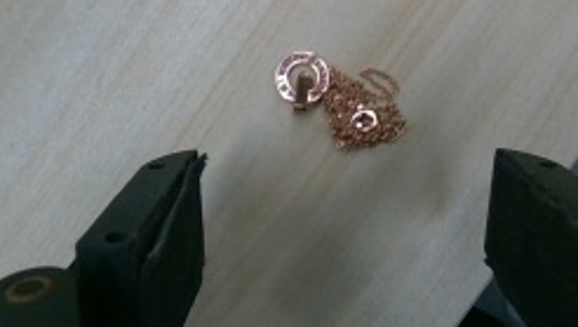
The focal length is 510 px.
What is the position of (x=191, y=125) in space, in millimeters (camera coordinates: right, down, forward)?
(-23, -9, 122)

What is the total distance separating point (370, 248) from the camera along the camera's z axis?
0.13 m

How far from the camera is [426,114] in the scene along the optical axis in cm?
12.2

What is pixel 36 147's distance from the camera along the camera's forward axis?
122 millimetres

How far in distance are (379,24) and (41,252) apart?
0.10 meters

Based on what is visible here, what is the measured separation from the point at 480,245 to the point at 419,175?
0.02 meters

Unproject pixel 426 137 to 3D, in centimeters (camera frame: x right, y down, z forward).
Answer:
(3.3, -0.6, 12.2)

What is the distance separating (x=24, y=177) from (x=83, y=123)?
0.02 metres

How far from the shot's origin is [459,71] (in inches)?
4.74

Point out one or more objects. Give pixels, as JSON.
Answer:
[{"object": "rose-gold chain necklace", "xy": [339, 99]}]

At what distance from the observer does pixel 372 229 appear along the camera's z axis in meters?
0.12

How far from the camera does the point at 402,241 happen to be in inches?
4.94

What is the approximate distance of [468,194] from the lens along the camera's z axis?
0.407ft

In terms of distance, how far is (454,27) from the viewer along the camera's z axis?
0.391ft

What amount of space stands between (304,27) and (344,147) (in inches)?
1.18
